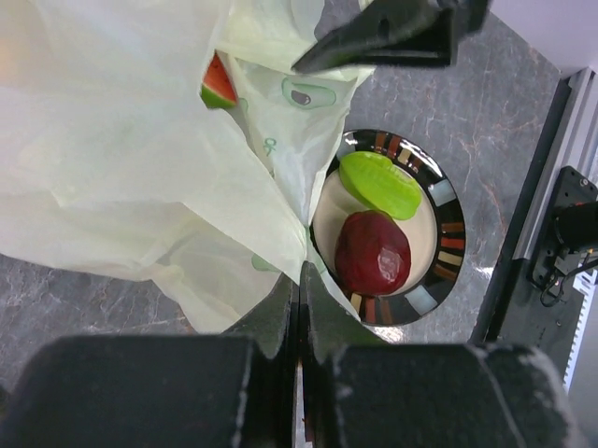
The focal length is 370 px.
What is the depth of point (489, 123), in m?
0.521
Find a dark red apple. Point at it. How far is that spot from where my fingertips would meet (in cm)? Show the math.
Where the fingertips would meet: at (300, 271), depth ~ 14.9 cm
Dark red apple: at (372, 254), depth ~ 34.2 cm
Forward = object depth - fingertip depth = 34.2 - 14.9 = 19.3 cm
Right of the fingertips ~ 6.5 cm
Down from the fingertips ~ 0.8 cm
Total distance = sqrt(forward**2 + right**2 + down**2) = sqrt(19.3**2 + 6.5**2 + 0.8**2) = 20.4 cm
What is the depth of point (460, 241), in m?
0.434
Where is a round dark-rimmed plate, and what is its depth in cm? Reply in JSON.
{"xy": [424, 291], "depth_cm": 41.3}
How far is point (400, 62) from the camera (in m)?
0.185
